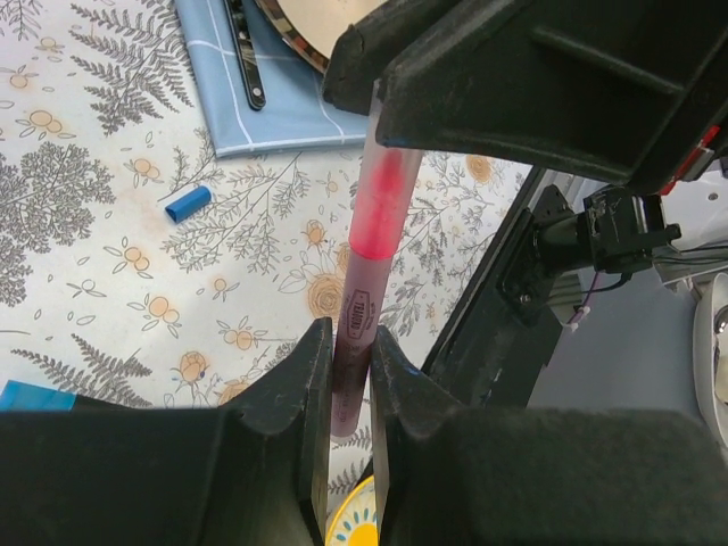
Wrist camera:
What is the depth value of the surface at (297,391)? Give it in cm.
9

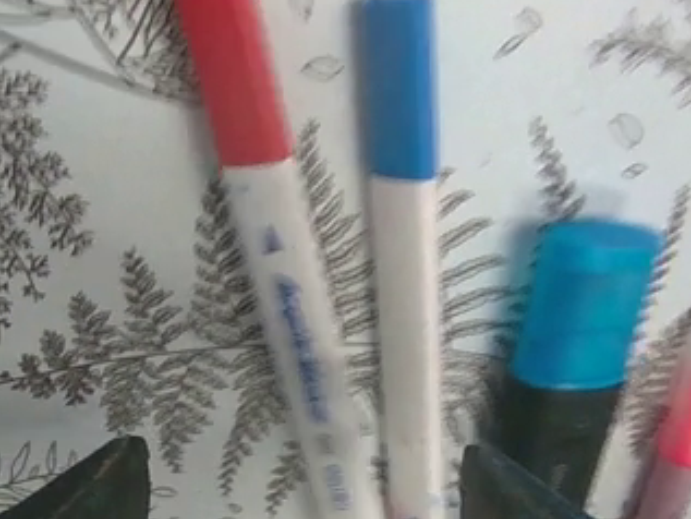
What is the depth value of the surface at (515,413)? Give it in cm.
18

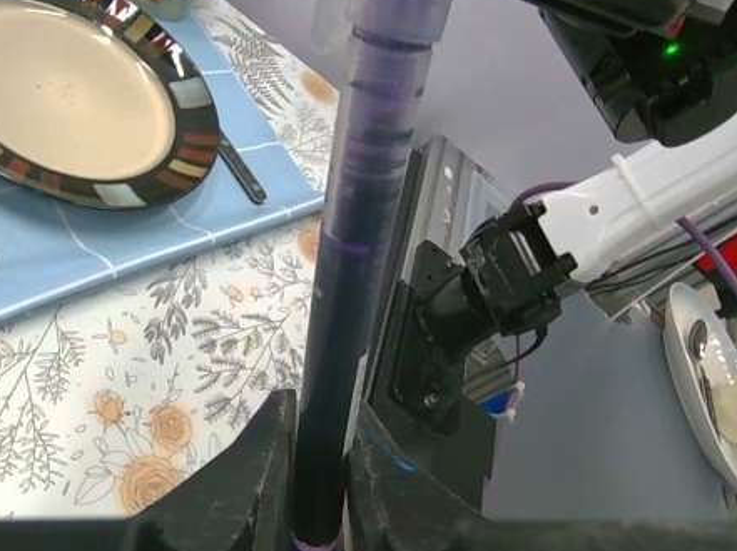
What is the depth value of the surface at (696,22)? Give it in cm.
23

